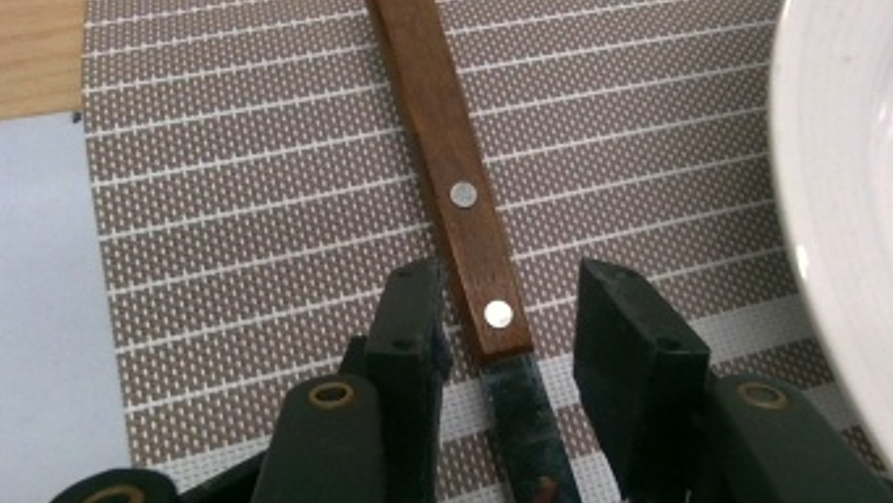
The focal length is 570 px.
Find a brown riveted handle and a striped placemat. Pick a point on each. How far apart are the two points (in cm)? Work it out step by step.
Brown riveted handle: at (412, 40), depth: about 13.4 cm
Striped placemat: at (263, 218), depth: about 13.0 cm
Difference in the image plane: about 5.5 cm
Depth difference = 13.4 - 13.0 = 0.4 cm
Distance = sqrt(difference in the image plane^2 + depth difference^2) = sqrt(5.5^2 + 0.4^2) = 5.5 cm
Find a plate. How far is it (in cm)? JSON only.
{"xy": [891, 58], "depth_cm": 13.1}
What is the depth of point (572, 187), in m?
0.140
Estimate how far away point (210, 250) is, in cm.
12.7
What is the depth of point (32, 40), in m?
0.155
